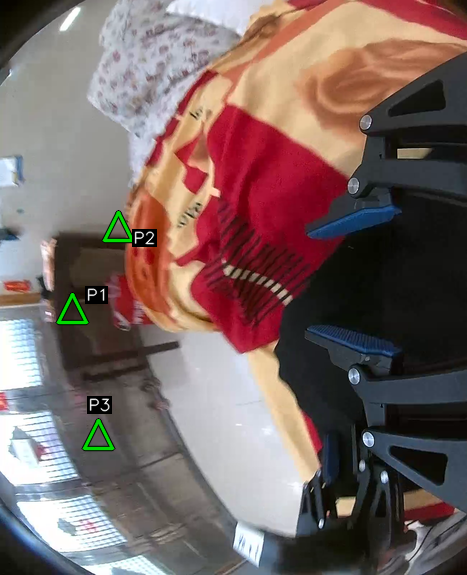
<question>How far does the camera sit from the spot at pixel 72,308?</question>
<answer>~0.94m</answer>
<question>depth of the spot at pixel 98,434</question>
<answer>~1.20m</answer>
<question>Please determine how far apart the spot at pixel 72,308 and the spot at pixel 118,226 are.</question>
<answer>~0.63m</answer>
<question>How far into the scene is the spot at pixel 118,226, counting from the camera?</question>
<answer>~1.26m</answer>
